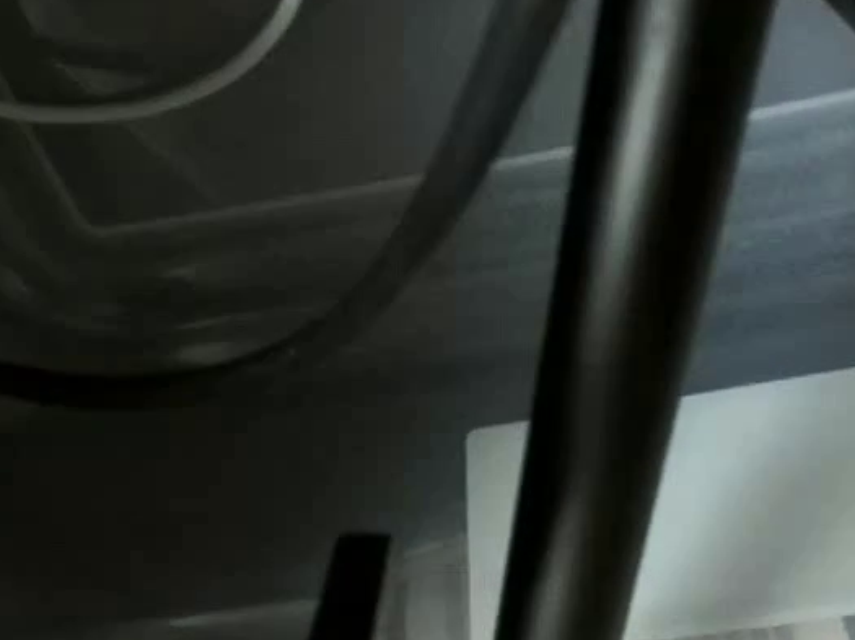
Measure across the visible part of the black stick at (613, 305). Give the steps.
Physical size ~ 1.7 cm
Edge pixels: (552, 291), (696, 325)
Size in the image = sqrt((696 - 552)**2 + (325 - 291)**2) = 148 px
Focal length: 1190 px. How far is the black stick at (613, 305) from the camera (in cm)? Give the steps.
Distance from the camera = focal length * physical size / size in the image = 1190 * 1.7 / 148 = 13.7 cm
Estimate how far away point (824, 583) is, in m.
0.226
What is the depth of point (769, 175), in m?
0.247
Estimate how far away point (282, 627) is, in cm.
24.3
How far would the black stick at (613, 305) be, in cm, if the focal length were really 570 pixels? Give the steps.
Distance from the camera = focal length * physical size / size in the image = 570 * 1.7 / 148 = 6.5 cm
